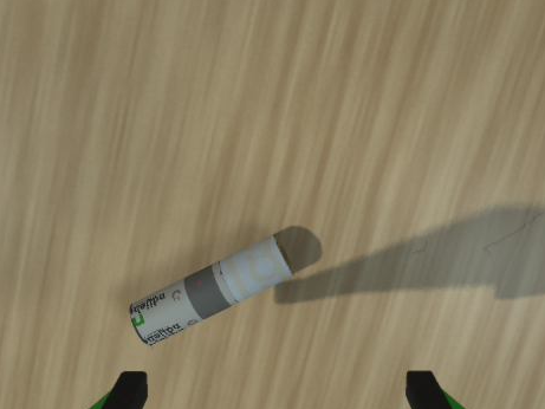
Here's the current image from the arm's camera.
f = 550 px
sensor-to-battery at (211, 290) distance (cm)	16.5
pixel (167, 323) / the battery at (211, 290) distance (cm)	1.7
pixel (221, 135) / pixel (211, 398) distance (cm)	8.8
